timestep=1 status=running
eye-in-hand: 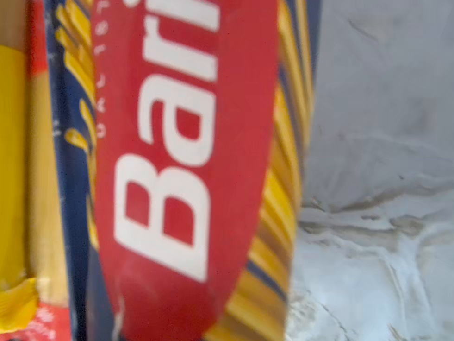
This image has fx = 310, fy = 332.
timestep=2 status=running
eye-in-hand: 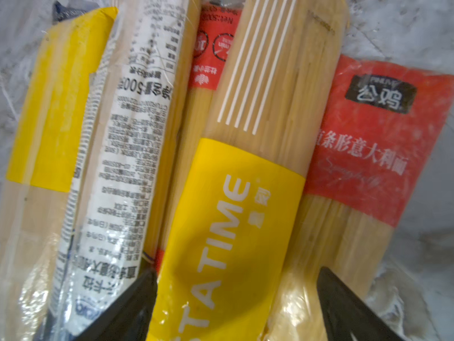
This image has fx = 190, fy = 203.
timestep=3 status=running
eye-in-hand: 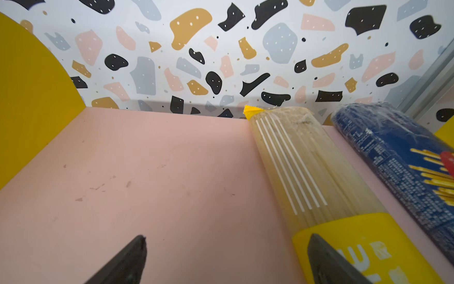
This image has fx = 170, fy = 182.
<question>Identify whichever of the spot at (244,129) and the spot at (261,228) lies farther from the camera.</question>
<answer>the spot at (244,129)</answer>
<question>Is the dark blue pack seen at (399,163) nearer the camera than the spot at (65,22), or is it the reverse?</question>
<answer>the dark blue pack seen at (399,163)</answer>
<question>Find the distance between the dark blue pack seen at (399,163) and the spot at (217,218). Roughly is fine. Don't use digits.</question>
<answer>seventeen centimetres</answer>
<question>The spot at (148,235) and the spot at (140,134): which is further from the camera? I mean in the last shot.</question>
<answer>the spot at (140,134)</answer>
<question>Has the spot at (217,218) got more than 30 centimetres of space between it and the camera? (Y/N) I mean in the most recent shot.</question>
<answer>N</answer>
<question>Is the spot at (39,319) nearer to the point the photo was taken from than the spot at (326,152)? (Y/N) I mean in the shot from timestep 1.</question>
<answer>Y</answer>
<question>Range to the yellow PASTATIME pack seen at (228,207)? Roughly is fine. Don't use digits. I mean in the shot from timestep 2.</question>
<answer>eleven centimetres</answer>
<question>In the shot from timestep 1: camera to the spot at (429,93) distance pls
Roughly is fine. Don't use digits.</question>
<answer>eighteen centimetres</answer>
